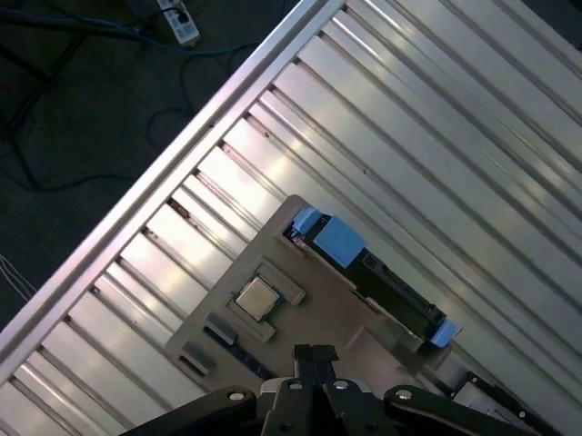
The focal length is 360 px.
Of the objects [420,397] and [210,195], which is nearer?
[420,397]

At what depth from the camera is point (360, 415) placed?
9.8cm

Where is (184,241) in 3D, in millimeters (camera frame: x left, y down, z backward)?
(109, 18, -372)

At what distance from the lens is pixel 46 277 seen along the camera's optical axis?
3.886 ft

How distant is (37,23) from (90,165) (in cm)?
41.8

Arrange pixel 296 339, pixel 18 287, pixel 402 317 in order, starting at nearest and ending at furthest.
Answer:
1. pixel 402 317
2. pixel 296 339
3. pixel 18 287

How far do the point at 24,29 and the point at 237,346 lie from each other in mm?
1381

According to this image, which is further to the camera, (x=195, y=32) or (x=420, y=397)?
(x=195, y=32)

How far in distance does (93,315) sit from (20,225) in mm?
1075

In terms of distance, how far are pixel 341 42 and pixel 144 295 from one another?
0.339m

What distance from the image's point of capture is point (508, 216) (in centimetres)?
38.2

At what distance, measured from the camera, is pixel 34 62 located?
3.826ft

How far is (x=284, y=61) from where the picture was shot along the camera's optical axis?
1.250ft

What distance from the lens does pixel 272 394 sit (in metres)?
0.119

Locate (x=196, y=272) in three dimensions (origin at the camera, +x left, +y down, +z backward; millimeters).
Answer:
(95, 50, -371)

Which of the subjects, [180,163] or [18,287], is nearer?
[180,163]

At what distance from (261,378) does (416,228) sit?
0.715 feet

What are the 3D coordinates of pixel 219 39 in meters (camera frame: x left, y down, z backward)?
(0.239, -0.629, -1.224)

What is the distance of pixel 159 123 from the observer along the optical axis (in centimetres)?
120.6

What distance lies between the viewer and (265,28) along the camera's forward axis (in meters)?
1.231

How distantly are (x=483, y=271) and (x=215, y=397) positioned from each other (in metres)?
0.354

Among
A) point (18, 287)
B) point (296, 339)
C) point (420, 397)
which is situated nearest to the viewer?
point (420, 397)

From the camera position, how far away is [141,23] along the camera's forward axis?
1173 mm
